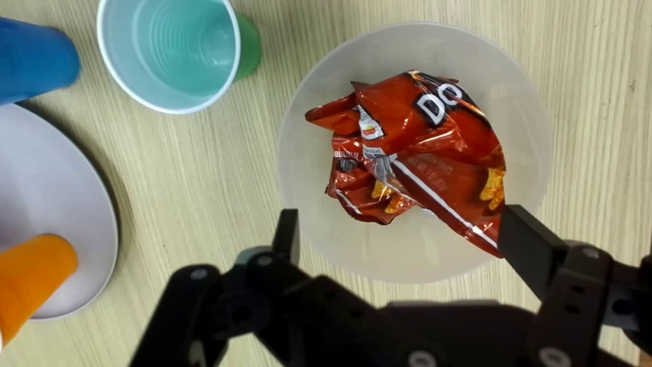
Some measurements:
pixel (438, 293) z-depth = 0.40 m
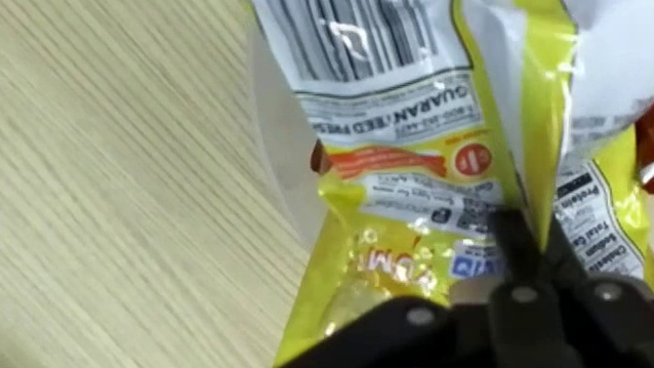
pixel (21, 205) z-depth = 0.31 m
